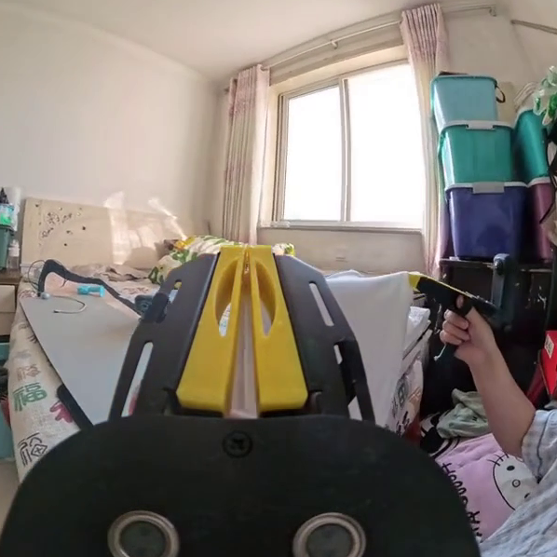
From the look of it, the point at 444,102 is 1.2 m from the camera.
The picture puts the point at 136,75 at a depth of 2.3 m.
From the look of it, the point at 463,115 is 1.2 m from the camera.
The point at 115,226 is at a depth of 2.5 m.
